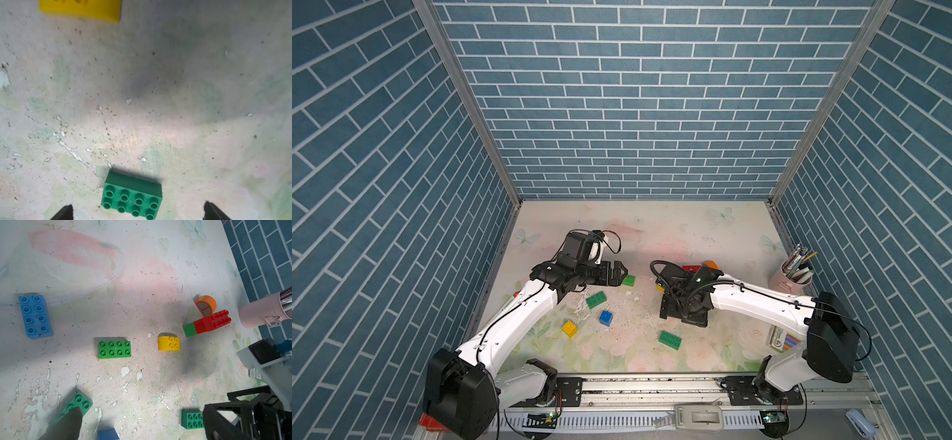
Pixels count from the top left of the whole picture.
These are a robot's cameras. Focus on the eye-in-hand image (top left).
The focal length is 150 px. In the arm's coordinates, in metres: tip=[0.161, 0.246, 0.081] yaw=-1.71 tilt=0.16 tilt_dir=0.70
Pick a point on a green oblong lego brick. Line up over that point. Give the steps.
Green oblong lego brick: pixel (132, 198)
Where the gripper would land: (143, 149)
Offset right in the picture ≈ -0.011 m
Offset up in the picture ≈ -0.047 m
Picture right, in the arm's axes = (cos(yaw), sin(yaw)) = (cos(-1.71), sin(-1.71)) = (-0.139, -0.990)
Picture up, in the arm's axes = (-sin(yaw), cos(yaw)) = (0.990, -0.139)
Move = offset right × picture right + offset up × picture up = -0.011 × (-0.139, -0.990) + (-0.047) × (0.990, -0.139) = (-0.045, 0.017) m
Goal = tip + move = (0.161, 0.246) + (-0.045, 0.017) = (0.116, 0.263) m
Distance to move = √((-0.045)² + 0.017²) = 0.048 m
Lined up to begin with (within 0.02 m)? 0.048 ≥ 0.02, so no
